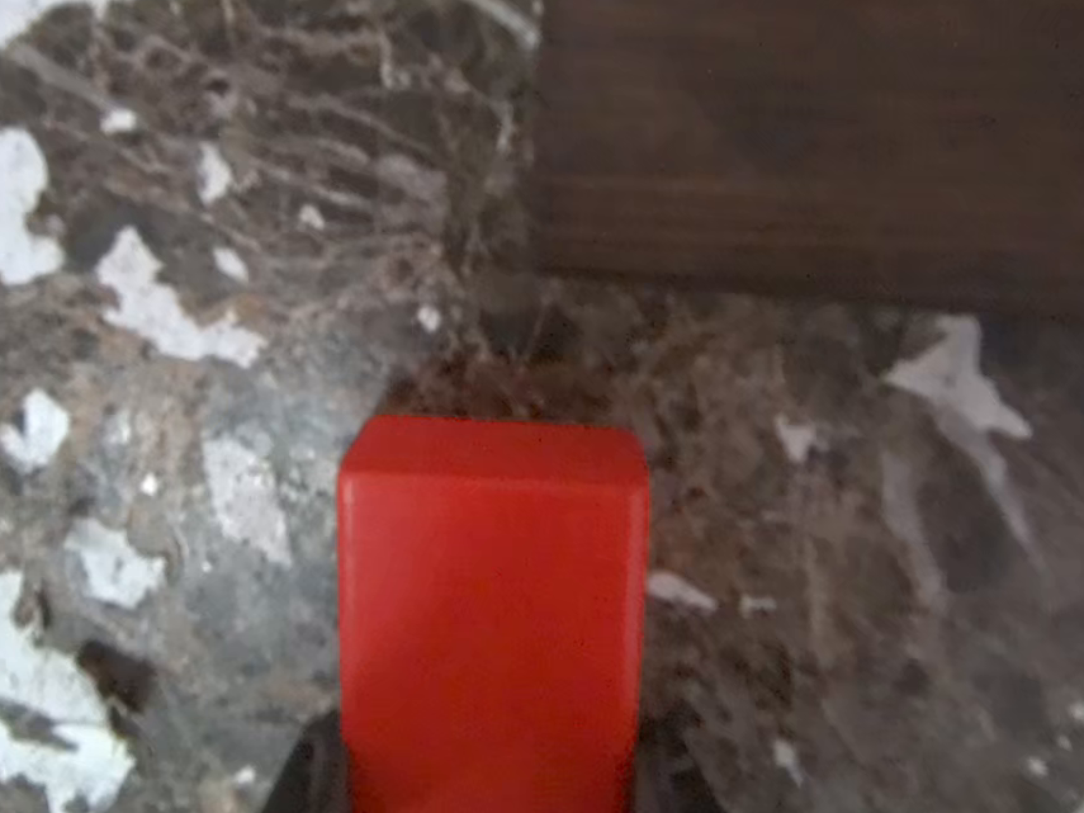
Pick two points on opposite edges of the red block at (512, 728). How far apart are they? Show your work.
True size ≈ 2.9 cm
Opposite edges: (343, 720), (635, 735)
Size in the image = √((635 - 343)² + (735 - 720)²) = 292 px
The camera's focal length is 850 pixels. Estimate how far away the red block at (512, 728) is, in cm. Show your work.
Depth = focal length · true size / size in the image = 850 · 2.9 / 292 = 8.4 cm
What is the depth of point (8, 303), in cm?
9.7
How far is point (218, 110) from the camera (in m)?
0.09
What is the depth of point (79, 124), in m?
0.09
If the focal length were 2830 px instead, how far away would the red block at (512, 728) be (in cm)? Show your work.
Depth = focal length · true size / size in the image = 2830 · 2.9 / 292 = 28.1 cm
